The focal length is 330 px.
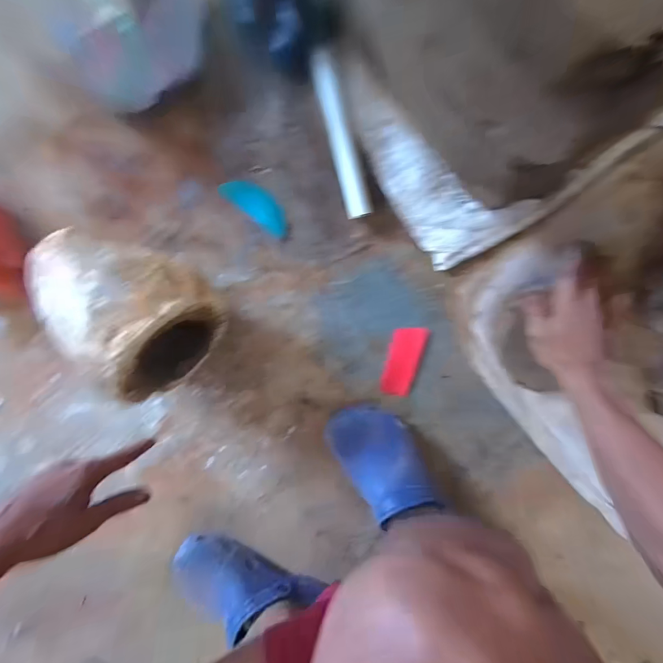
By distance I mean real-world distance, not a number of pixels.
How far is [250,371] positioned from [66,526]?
10.86 inches

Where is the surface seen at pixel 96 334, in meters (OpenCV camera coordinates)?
(-0.248, 0.003, 0.353)

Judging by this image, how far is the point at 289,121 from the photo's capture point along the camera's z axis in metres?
0.500

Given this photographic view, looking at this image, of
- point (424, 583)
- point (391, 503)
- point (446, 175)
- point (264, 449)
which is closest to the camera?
point (424, 583)

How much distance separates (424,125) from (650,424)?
1.979ft

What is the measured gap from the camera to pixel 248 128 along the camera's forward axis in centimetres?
50.2

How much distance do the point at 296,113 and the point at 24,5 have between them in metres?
0.373

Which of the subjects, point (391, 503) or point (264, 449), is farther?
point (264, 449)

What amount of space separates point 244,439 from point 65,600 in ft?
1.477

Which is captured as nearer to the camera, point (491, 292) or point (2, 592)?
point (491, 292)

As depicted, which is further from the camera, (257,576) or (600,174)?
(257,576)

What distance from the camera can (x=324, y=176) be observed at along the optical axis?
20.09 inches

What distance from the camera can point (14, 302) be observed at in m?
0.523

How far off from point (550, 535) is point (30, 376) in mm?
889

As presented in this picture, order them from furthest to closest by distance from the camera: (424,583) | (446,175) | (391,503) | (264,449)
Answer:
(264,449), (446,175), (391,503), (424,583)

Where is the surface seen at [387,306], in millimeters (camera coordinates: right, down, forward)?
(87, -39, 521)

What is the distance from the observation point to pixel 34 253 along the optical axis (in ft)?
1.386

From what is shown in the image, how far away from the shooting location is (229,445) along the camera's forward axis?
555mm

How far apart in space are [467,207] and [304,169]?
253mm

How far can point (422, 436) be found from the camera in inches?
20.55

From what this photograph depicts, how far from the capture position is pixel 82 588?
0.599 metres

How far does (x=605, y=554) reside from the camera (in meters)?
0.475

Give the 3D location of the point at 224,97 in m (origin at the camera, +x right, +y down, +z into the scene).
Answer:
(-0.157, -0.342, 0.489)
